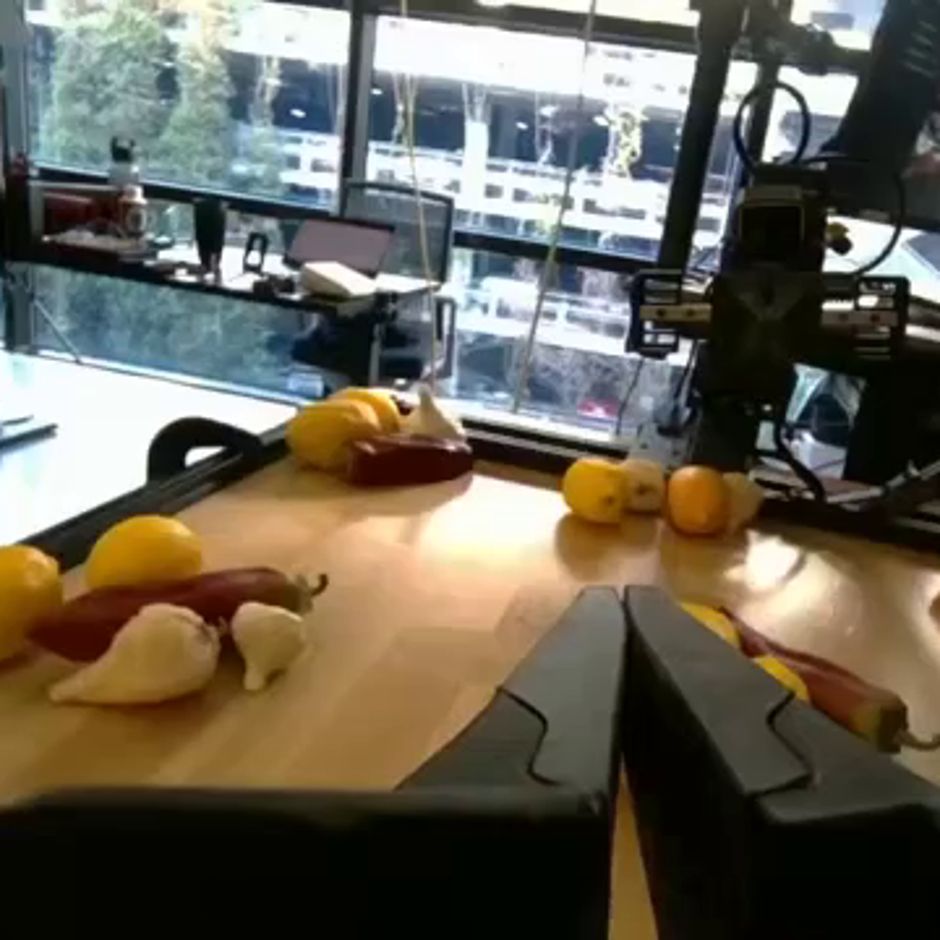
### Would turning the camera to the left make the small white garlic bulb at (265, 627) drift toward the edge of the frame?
no

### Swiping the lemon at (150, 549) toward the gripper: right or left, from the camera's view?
right

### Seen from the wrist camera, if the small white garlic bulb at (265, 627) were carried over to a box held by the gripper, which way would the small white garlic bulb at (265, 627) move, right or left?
right

